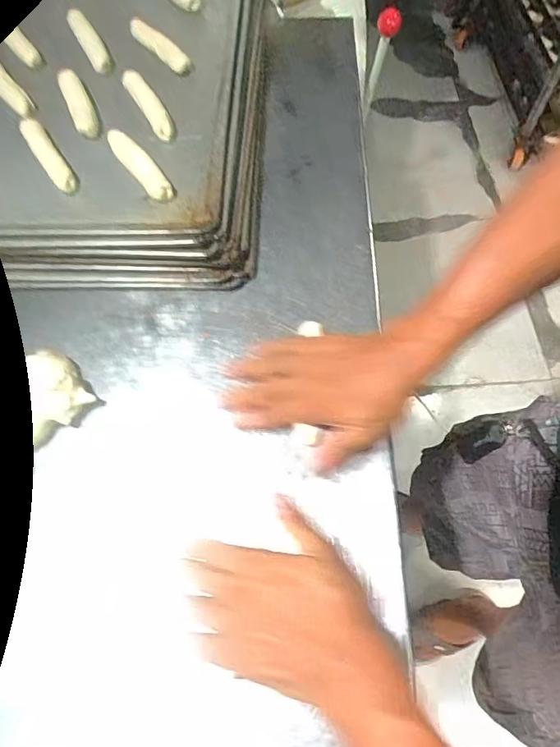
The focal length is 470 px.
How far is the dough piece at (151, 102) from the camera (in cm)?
49.8
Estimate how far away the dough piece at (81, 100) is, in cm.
50.3
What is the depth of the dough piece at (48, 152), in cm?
47.0
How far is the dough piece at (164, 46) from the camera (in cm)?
54.1
